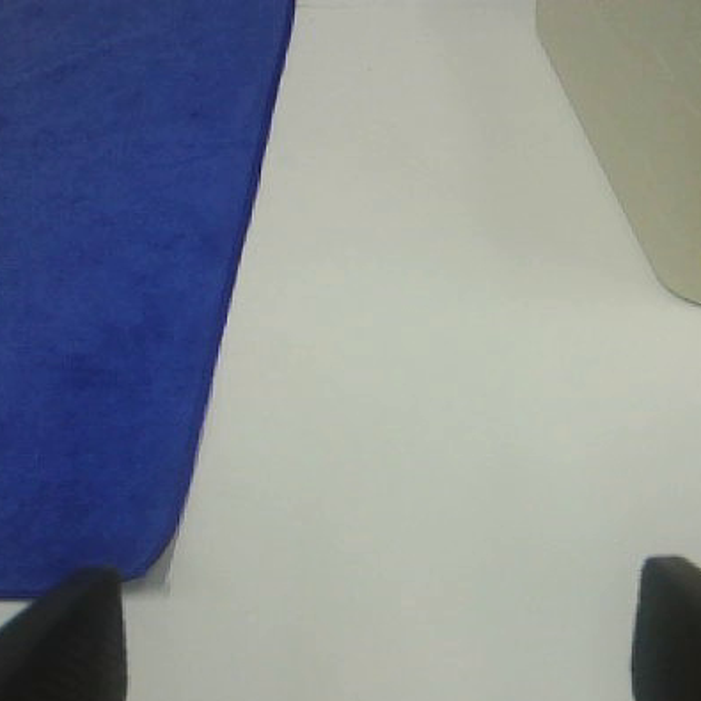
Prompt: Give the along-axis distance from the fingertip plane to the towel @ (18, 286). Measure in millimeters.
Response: In the pointing direction, the distance still to close between the jaws and the towel @ (18, 286) is 245 mm.

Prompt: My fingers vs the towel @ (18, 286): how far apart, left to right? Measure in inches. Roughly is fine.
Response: To be in line with the towel @ (18, 286), the fingertips should slide 5 in left.

